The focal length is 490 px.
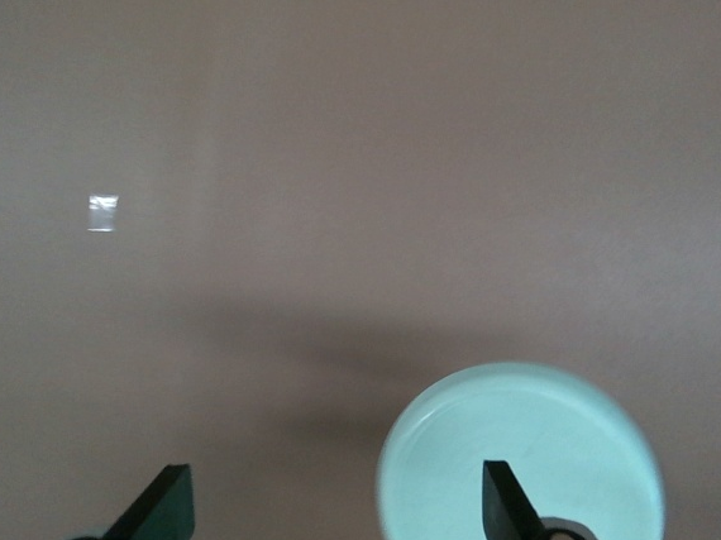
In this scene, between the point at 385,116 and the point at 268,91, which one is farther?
the point at 268,91

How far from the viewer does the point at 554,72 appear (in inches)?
12.64

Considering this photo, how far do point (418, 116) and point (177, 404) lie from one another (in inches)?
11.04

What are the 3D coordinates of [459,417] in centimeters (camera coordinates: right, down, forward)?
(6.3, 9.4, 30.7)

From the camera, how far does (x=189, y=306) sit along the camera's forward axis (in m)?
0.380

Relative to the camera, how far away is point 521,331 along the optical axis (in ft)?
1.045

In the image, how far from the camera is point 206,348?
1.230 feet

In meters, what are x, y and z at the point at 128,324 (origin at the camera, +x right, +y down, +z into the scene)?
(-0.186, 0.044, 0.393)

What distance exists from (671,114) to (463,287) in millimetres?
167

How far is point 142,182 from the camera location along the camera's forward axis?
39.6 cm

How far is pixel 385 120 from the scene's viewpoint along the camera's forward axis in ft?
1.142

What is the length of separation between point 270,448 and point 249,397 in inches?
1.58

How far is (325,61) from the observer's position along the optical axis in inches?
14.21

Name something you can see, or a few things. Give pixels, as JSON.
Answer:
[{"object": "green plate", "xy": [521, 472]}]

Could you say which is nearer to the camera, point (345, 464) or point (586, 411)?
point (586, 411)

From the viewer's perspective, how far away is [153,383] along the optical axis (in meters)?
0.385

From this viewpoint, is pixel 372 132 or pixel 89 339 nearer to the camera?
pixel 372 132

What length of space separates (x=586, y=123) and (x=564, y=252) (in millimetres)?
84
